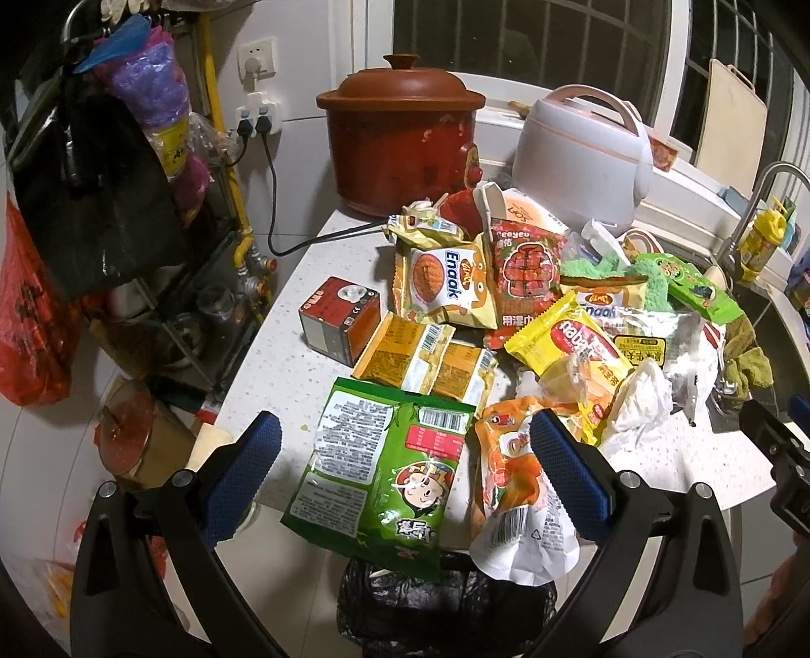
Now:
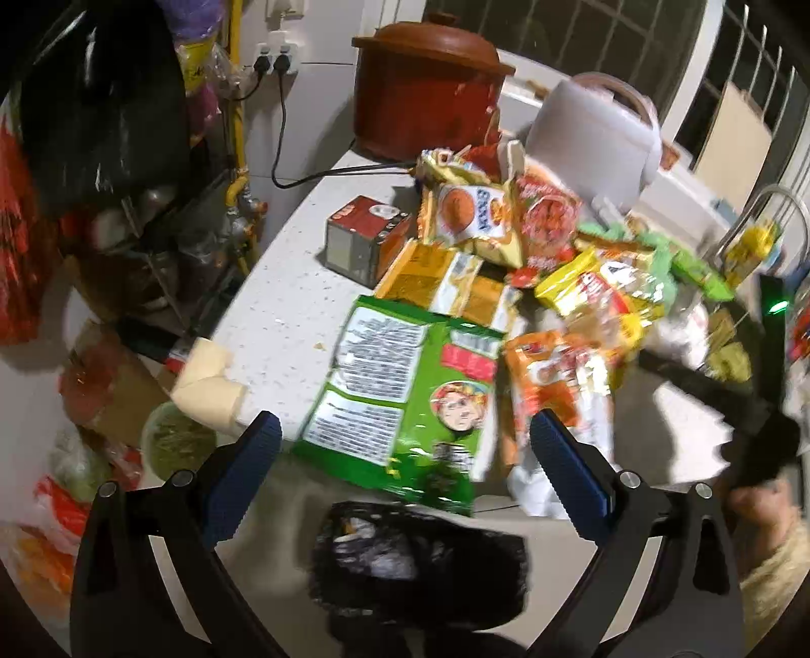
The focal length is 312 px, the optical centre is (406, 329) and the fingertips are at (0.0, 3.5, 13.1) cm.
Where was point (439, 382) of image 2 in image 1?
[403, 464]
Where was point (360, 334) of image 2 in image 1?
[336, 419]
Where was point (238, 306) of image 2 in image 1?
[236, 391]
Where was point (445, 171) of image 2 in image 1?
[415, 234]
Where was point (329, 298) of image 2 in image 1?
[314, 380]
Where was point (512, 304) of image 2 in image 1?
[489, 368]
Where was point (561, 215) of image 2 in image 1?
[540, 262]
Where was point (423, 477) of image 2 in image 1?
[389, 547]
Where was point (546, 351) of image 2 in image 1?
[513, 423]
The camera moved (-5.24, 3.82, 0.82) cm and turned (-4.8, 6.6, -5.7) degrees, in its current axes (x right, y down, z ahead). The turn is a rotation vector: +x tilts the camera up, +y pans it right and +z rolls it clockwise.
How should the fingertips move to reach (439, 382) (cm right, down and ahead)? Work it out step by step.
Match in image 1: (403, 464)
Lens distortion: small
Without the rotation = (403, 464) rotated by (4.8, -6.6, 5.7) degrees = (356, 432)
Shift in x = 356 - 439 = -83 px
Pixels from centre = 356 - 406 = -50 px
Depth = (focal length * move right - pixels from centre * move ahead) / shift = (312 * (-5.24) - (-50) * 0.82) / (-83) = (-1634.88 - (-41)) / (-83) = -1593.88 / (-83) = 19.2 cm
Right of the camera = (x - centre x) * depth / focal length = (439 - 406) * 19.2 / 312 = 2.0 cm
Down from the camera = (y - centre y) * depth / focal length = (382 - 329) * 19.2 / 312 = 3.3 cm
Offset = (right, down, depth) - fingertips = (2.0, 3.3, 19.2) - (0.0, 3.5, 13.1) = (2.0, -0.2, 6.1) cm
Would closing now pinch that exact spot? no
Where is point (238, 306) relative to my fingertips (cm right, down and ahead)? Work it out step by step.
Match in image 1: (236, 391)
Lens distortion: too large to triangulate
Depth by eye ~ 22.8 cm
Right of the camera ~ -13.7 cm
Down from the camera ~ -1.9 cm
Offset = (right, down, depth) - fingertips = (-13.7, -1.9, 22.8) - (0.0, 3.5, 13.1) = (-13.7, -5.4, 9.7) cm
Would closing now pinch that exact spot? no
